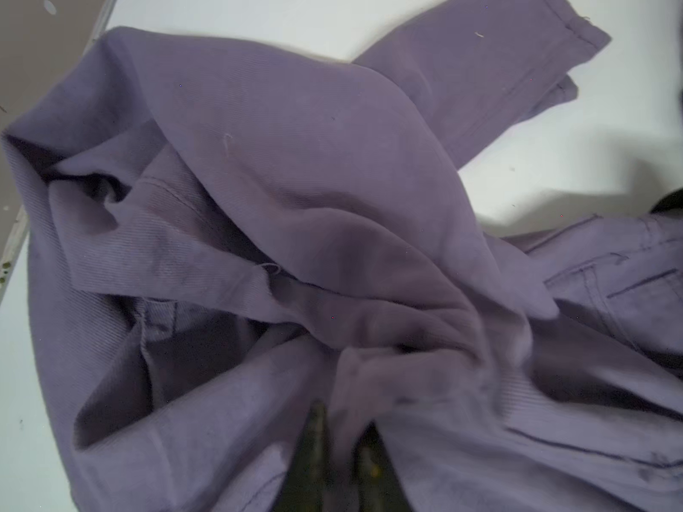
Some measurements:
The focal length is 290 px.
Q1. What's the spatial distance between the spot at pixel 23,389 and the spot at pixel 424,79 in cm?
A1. ~36.1 centimeters

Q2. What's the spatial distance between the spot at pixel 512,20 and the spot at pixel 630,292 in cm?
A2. ~21.1 centimeters

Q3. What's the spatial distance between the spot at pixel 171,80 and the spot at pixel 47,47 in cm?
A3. ~18.8 centimeters

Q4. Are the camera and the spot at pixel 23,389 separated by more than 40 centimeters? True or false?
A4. false

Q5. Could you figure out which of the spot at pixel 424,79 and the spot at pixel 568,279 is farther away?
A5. the spot at pixel 424,79

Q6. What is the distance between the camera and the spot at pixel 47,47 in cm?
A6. ~25.5 centimeters

